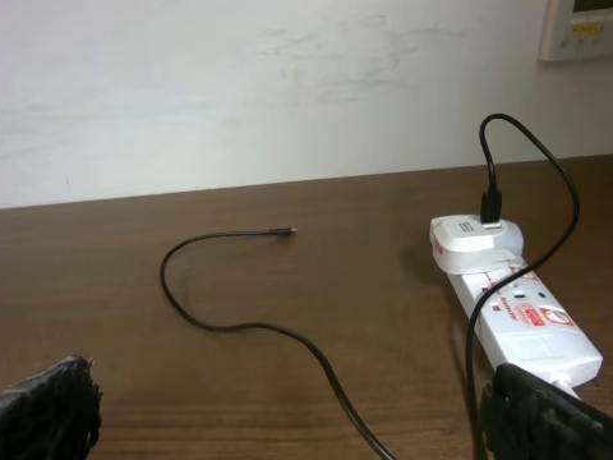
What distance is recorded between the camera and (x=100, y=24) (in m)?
0.51

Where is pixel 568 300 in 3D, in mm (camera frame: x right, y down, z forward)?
(223, 60, 357)

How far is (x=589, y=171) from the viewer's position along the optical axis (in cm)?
57.3

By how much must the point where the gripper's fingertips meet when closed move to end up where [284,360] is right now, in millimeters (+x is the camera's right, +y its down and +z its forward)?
(-14, 67, 227)

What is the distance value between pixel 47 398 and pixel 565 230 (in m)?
0.50

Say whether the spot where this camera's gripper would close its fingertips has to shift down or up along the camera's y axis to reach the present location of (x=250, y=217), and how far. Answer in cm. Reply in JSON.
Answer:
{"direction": "up", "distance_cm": 5.0}

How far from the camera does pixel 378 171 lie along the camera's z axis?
626 mm

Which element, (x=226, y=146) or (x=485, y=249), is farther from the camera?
(x=226, y=146)

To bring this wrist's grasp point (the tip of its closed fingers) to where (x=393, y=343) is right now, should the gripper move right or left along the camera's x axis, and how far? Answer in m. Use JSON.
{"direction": "right", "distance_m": 0.072}

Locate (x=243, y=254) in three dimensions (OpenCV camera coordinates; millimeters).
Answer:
(-71, 28, 460)

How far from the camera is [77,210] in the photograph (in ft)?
1.98

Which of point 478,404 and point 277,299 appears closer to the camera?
point 478,404

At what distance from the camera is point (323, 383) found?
0.30 m

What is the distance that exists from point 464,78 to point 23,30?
1.894 ft

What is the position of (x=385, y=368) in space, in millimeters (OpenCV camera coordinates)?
(58, 102, 308)

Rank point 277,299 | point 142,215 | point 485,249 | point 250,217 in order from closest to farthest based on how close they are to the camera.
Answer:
point 485,249, point 277,299, point 250,217, point 142,215

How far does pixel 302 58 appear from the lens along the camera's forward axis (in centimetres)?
54.1

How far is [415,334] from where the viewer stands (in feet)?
1.10

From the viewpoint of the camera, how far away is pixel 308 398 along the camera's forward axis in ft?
0.95

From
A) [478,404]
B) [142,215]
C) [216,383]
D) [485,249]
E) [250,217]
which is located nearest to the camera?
[478,404]

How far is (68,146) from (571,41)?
69.9cm

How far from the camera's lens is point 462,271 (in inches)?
13.90

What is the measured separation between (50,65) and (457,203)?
0.56 metres

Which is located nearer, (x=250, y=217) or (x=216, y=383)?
(x=216, y=383)

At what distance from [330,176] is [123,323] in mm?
365

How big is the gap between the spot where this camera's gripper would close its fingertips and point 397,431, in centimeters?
20.3

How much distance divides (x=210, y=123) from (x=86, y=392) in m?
0.53
